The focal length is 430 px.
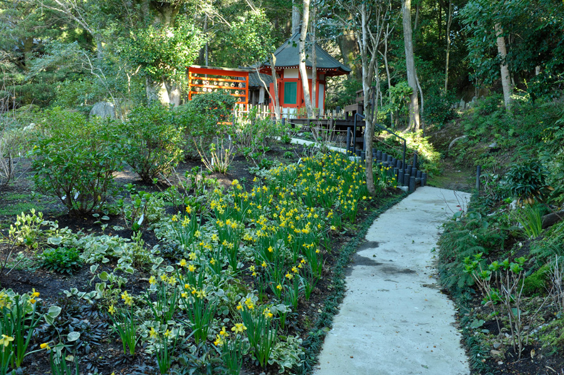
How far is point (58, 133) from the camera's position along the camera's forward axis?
5484 mm

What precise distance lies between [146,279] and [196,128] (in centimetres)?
506

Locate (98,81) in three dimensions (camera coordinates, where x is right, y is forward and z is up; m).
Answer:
(-7.57, 17.88, 4.36)

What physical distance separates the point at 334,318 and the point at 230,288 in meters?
0.98

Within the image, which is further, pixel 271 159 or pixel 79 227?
pixel 271 159

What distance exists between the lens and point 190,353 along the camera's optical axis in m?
2.75

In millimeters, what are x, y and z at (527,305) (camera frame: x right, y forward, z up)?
(2045, 3609, -980)

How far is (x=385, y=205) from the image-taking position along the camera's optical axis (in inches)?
314

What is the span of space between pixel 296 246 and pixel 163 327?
6.13ft

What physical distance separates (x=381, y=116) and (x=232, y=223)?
12.1 metres

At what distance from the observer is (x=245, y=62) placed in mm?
19344

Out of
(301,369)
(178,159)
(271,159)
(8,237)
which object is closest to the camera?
(301,369)

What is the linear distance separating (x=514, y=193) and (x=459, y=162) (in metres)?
8.08

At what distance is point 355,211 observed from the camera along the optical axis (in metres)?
6.53

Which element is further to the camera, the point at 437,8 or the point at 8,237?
the point at 437,8

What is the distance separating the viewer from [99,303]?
3012mm

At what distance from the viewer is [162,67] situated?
16984 mm

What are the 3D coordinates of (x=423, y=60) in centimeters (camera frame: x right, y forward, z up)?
(710, 2172, 637)

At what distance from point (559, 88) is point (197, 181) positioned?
792 cm

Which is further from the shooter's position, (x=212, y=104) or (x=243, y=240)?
(x=212, y=104)

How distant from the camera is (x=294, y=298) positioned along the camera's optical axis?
11.7 ft

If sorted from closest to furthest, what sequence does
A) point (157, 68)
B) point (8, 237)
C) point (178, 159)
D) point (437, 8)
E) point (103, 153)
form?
1. point (8, 237)
2. point (103, 153)
3. point (178, 159)
4. point (157, 68)
5. point (437, 8)

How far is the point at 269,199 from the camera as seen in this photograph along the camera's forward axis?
5707mm
